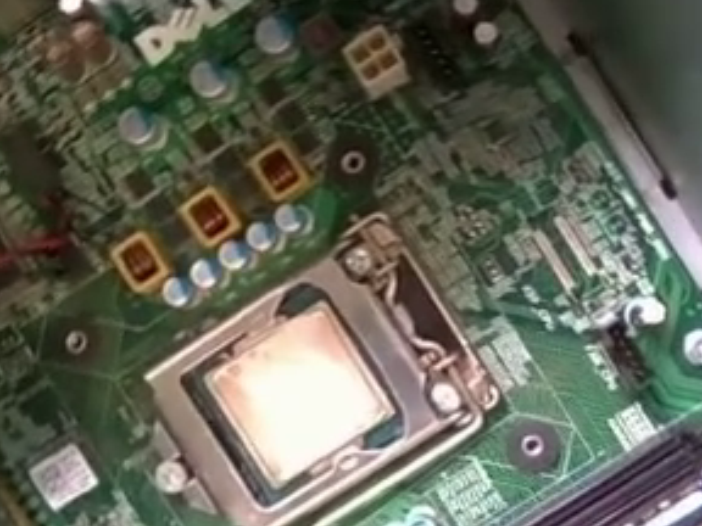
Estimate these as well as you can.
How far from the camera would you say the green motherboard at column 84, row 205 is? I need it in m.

0.224 m

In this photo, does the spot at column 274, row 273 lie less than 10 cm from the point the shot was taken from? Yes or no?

no

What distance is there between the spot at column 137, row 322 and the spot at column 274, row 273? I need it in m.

0.033 m

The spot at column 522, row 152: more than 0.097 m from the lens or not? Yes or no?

yes

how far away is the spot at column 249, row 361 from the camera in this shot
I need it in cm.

21.3 cm

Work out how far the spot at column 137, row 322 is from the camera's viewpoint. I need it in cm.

22.1 cm

